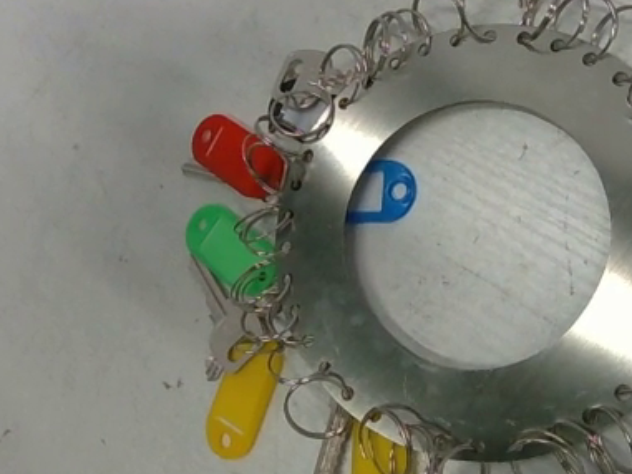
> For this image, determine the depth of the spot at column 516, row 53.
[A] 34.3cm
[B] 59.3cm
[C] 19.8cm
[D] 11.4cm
[C] 19.8cm
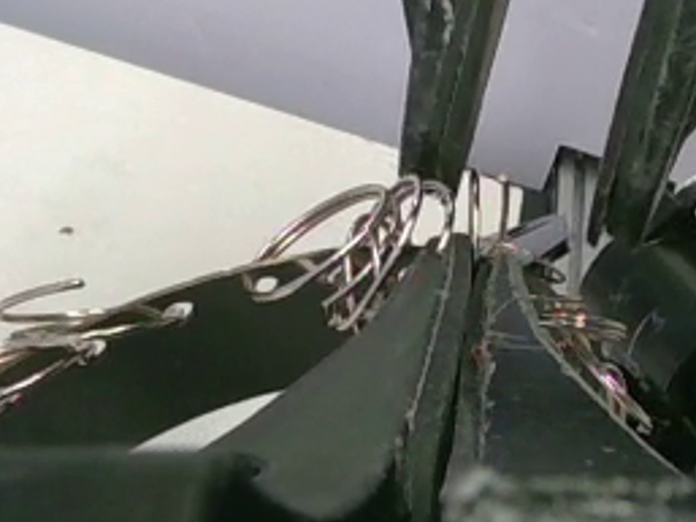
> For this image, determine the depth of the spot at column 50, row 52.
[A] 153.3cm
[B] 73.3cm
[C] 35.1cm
[B] 73.3cm
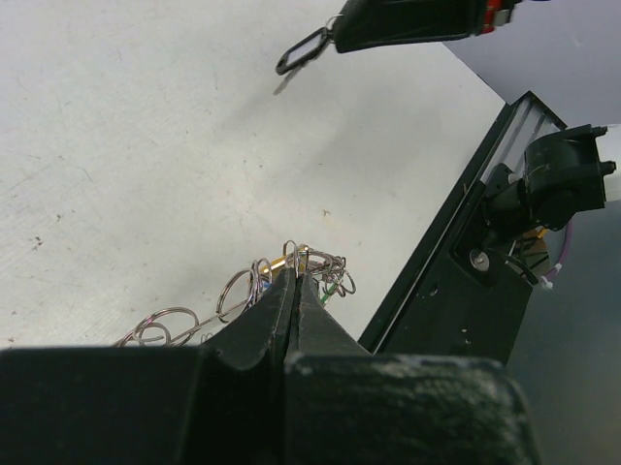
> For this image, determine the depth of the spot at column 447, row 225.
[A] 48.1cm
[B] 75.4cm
[A] 48.1cm
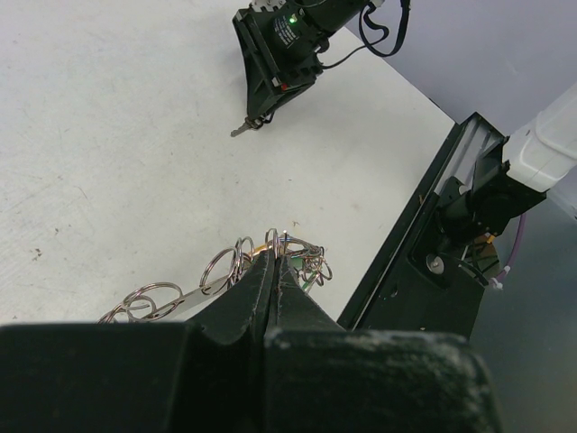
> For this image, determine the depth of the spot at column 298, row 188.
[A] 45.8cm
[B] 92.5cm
[A] 45.8cm
